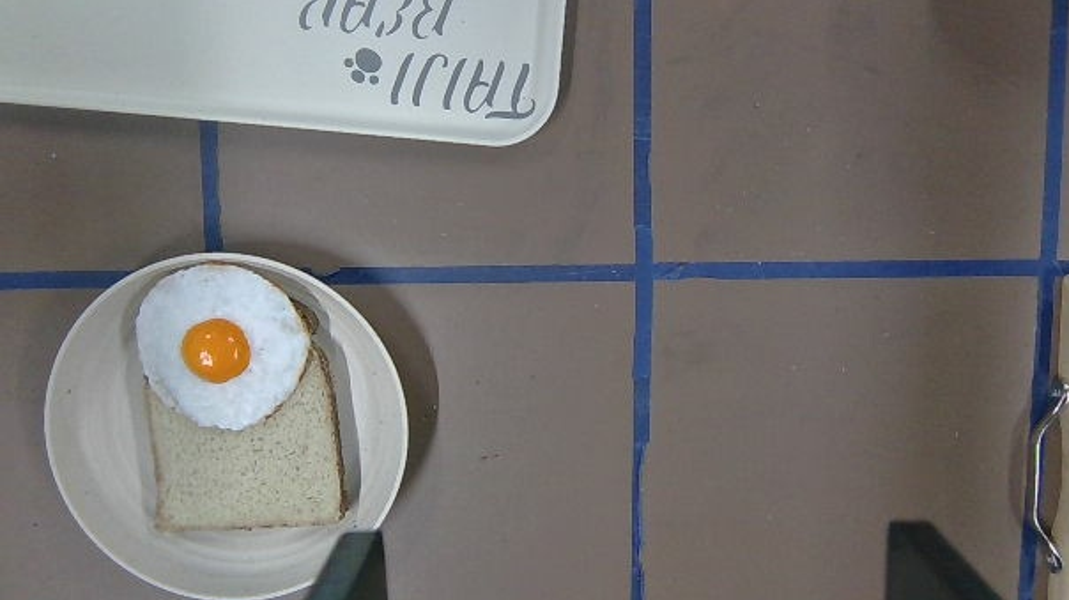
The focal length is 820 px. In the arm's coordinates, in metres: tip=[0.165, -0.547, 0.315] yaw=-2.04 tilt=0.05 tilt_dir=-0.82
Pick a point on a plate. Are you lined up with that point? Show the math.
Plate: at (96, 429)
Going straight down, the gripper lands at: (584, 321)
Offset right in the image: about -0.280 m
Offset up in the image: about -0.057 m
Image right, in the arm's axes = (cos(yaw), sin(yaw)) = (cos(-2.04), sin(-2.04)) = (-0.452, -0.892)
Image up, in the arm's axes = (-sin(yaw), cos(yaw)) = (0.892, -0.452)
Move = offset right * image right + offset up * image up = -0.280 * (-0.452, -0.892) + (-0.057) * (0.892, -0.452) = (0.076, 0.276) m
New position = tip + move = (0.165, -0.547) + (0.076, 0.276) = (0.241, -0.271) m
Distance to move = sqrt(0.076^2 + 0.276^2) = 0.286 m
Lined up (within 0.02 m)? 0.286 >= 0.02, so no
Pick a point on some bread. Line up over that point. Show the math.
Bread: at (269, 473)
Going straight down, the gripper lands at: (584, 321)
Offset right in the image: about -0.178 m
Offset up in the image: about -0.081 m
Image right, in the arm's axes = (cos(yaw), sin(yaw)) = (cos(-2.04), sin(-2.04)) = (-0.452, -0.892)
Image up, in the arm's axes = (-sin(yaw), cos(yaw)) = (0.892, -0.452)
Move = offset right * image right + offset up * image up = -0.178 * (-0.452, -0.892) + (-0.081) * (0.892, -0.452) = (0.008, 0.195) m
New position = tip + move = (0.165, -0.547) + (0.008, 0.195) = (0.173, -0.352) m
Distance to move = sqrt(0.008^2 + 0.195^2) = 0.195 m
Lined up before the move (within 0.02 m)? 0.195 >= 0.02, so no
